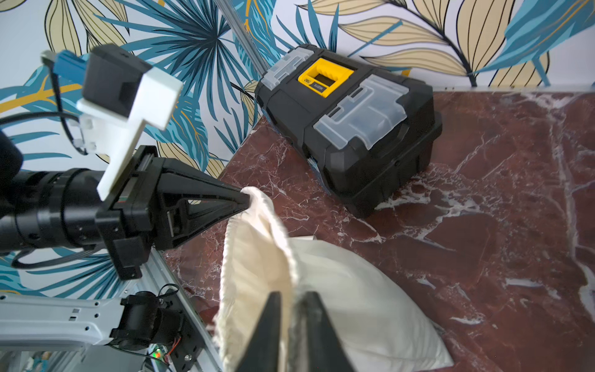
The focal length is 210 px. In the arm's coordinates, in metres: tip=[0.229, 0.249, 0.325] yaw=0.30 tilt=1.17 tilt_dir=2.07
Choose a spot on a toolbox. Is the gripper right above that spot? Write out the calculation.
Toolbox: at (356, 117)
Going straight down, the gripper lands at: (382, 342)
Gap right in the picture ≈ 0.048 m, ignoring height (the point only appears left of the landing spot because of the viewpoint)
Gap up in the picture ≈ 0.254 m
Picture right, in the arm's axes = (cos(yaw), sin(yaw)) = (cos(0.30), sin(0.30)) = (0.955, 0.296)
Picture up, in the arm's axes = (-sin(yaw), cos(yaw)) = (-0.296, 0.955)
Move = gap right * picture right + gap up * picture up = 0.048 * (0.955, 0.296) + 0.254 * (-0.296, 0.955) = (-0.029, 0.257) m
New position = tip + move = (0.229, 0.249) + (-0.029, 0.257) = (0.200, 0.506) m
Length of the move = sqrt((-0.029)^2 + 0.257^2) = 0.259 m
Lined up (within 0.02 m)? 0.259 >= 0.02, so no
